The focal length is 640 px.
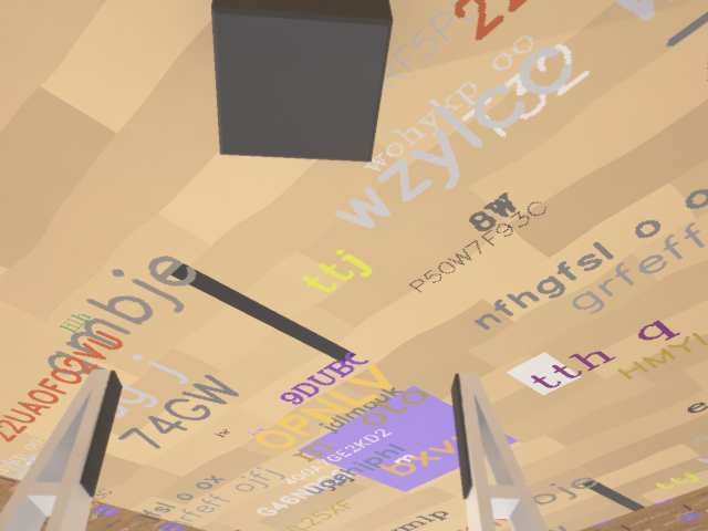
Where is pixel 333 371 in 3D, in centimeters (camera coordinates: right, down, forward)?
(-1.2, 6.1, 36.9)

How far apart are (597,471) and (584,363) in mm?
158

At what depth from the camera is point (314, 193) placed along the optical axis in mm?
270

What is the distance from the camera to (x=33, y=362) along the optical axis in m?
0.348

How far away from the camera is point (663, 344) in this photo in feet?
1.205

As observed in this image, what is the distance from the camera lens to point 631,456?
18.60 inches

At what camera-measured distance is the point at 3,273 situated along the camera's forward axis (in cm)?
29.6

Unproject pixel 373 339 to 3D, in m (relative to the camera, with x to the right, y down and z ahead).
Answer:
(0.010, 0.040, 0.349)

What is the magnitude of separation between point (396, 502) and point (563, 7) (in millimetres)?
406

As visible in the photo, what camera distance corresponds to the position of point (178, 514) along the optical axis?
507 mm

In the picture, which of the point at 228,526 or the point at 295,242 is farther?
the point at 228,526

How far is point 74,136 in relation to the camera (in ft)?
0.799

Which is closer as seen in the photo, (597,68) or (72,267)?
(597,68)

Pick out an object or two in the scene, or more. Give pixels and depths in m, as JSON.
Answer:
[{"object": "block", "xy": [300, 76], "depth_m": 0.178}]

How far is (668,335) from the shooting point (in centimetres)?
36.1

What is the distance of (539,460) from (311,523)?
0.196 m

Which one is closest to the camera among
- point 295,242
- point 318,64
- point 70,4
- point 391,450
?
point 318,64

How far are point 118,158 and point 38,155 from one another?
3.0 cm
